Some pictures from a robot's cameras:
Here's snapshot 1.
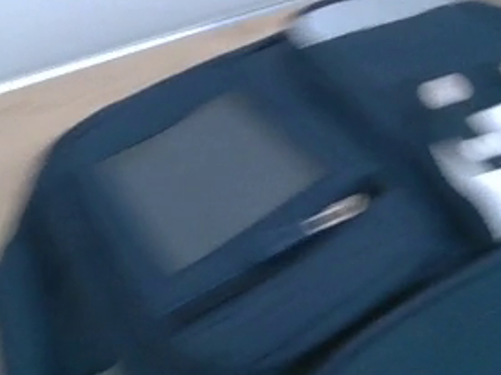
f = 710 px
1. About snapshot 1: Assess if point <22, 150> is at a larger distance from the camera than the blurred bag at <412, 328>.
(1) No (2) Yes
2
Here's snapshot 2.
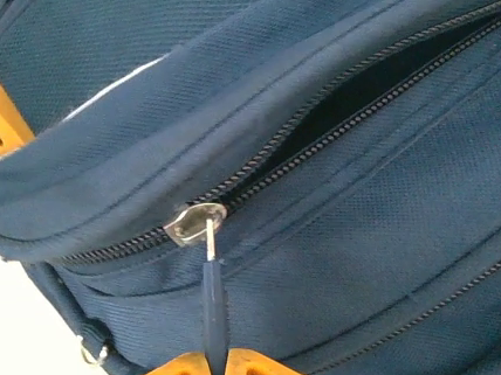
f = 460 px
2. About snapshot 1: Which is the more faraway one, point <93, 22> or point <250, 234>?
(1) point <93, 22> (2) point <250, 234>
1
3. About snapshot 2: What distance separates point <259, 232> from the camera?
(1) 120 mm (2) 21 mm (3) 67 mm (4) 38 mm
1
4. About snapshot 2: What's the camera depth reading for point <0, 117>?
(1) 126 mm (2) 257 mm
1
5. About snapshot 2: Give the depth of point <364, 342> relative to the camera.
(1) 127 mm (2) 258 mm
1
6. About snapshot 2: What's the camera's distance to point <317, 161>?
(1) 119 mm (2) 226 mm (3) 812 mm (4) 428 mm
1
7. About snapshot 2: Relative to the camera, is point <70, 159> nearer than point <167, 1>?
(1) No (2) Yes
2
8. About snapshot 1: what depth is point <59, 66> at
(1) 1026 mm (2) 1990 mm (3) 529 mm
3
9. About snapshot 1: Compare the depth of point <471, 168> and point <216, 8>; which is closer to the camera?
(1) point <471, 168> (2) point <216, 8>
1
